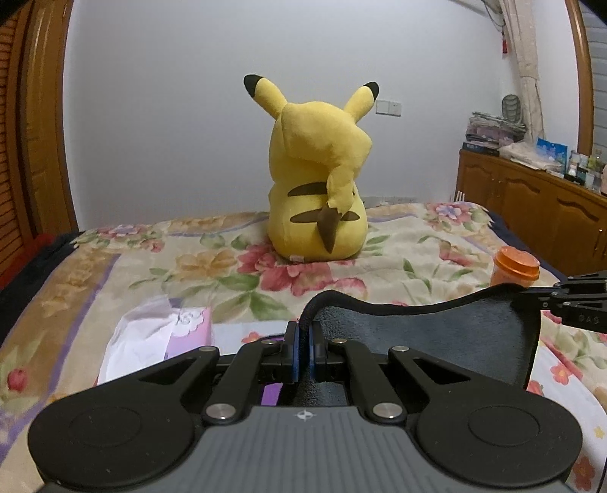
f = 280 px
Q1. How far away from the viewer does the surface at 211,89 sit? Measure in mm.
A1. 1220 mm

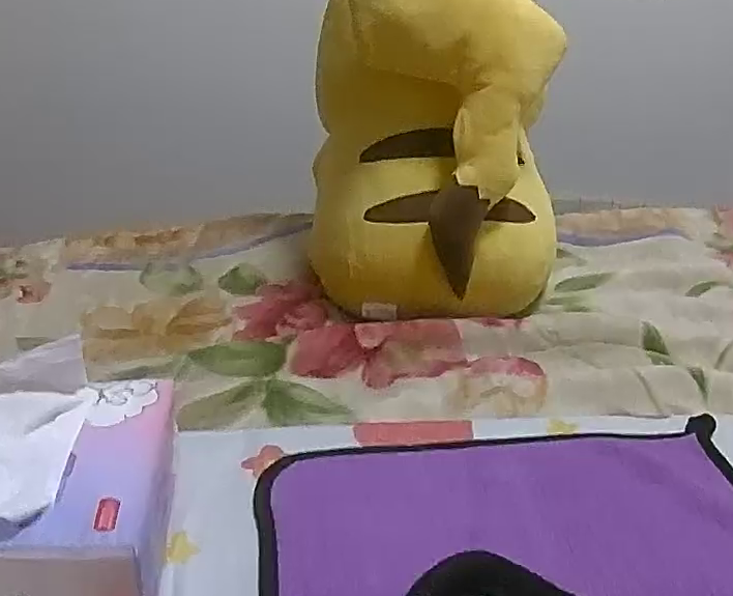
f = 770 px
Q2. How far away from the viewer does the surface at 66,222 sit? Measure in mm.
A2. 1624 mm

